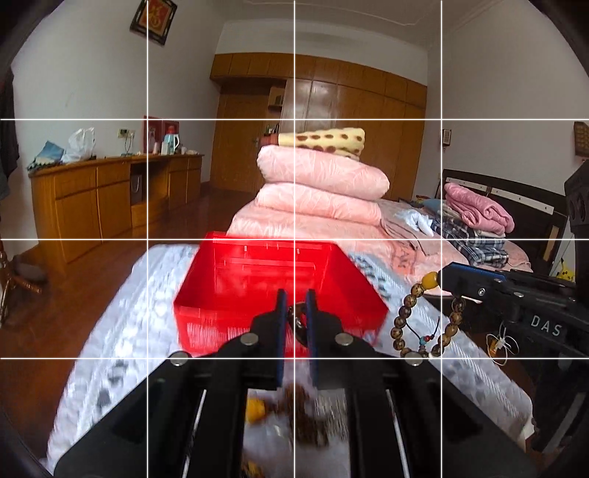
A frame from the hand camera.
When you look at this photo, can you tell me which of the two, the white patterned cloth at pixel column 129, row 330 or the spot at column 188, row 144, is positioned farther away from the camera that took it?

spot at column 188, row 144

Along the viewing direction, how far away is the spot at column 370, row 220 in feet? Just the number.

3.6

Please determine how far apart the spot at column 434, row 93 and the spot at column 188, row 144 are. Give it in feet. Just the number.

13.0

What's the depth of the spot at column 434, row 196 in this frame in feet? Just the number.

8.7

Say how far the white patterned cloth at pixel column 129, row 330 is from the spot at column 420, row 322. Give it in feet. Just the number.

1.4

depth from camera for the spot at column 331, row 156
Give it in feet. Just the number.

3.4

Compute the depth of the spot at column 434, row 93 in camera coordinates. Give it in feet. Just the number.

8.3

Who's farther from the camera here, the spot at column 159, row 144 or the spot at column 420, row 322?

spot at column 159, row 144

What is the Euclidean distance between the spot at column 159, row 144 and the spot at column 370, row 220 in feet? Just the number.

7.0

